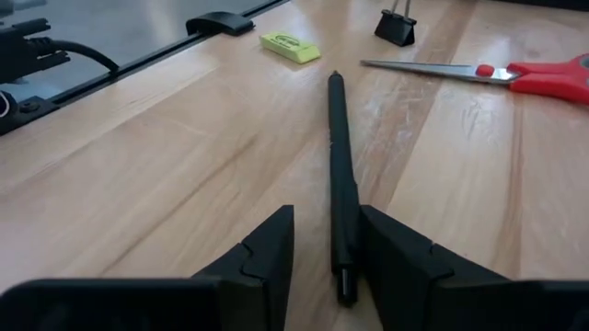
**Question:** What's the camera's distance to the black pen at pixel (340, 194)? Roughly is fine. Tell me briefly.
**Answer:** Roughly 11 centimeters.

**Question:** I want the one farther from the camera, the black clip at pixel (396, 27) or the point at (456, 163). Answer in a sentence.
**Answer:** The black clip at pixel (396, 27) is more distant.

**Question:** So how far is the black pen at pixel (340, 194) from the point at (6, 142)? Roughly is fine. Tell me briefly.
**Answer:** About 16 centimeters, straight-line.

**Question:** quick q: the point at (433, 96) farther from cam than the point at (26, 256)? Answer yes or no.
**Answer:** yes

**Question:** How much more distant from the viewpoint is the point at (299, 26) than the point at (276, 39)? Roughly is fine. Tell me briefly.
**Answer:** Something like 4 centimeters.

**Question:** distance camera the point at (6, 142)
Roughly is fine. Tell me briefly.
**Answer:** 14 centimeters, roughly.

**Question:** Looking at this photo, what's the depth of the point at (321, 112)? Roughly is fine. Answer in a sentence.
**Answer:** The depth is 17 centimeters.

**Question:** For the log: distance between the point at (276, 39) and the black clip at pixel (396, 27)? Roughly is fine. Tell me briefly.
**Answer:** Close to 10 centimeters.

